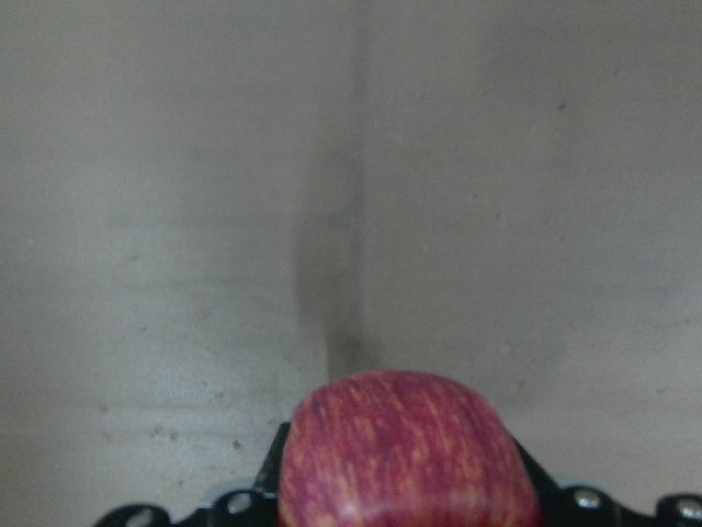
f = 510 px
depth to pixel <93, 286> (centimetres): 16.5
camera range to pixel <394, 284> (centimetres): 16.5
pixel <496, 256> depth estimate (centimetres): 16.4
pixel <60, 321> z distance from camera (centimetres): 16.8
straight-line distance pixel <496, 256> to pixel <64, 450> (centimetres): 16.2
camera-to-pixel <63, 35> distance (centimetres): 15.1
